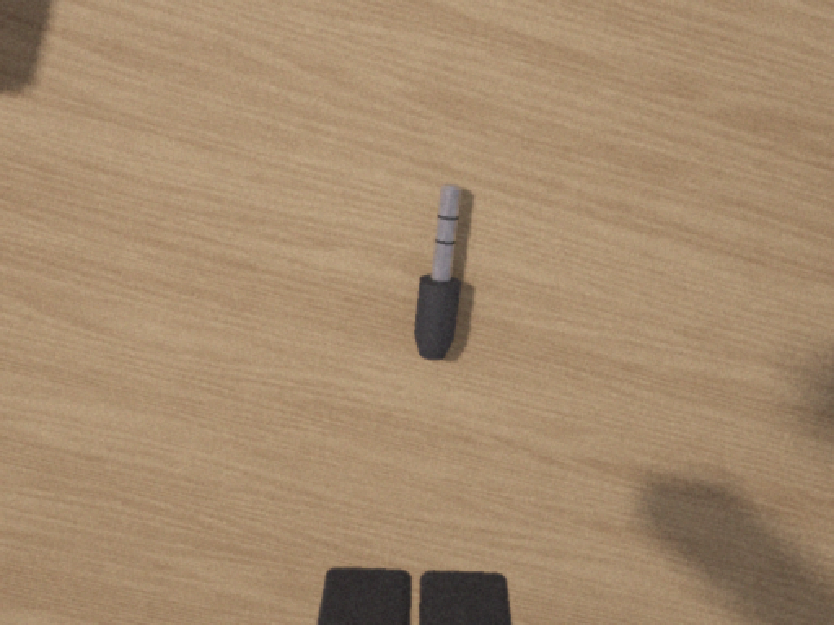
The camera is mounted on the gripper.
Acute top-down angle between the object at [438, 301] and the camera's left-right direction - 84°
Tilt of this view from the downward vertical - 21°
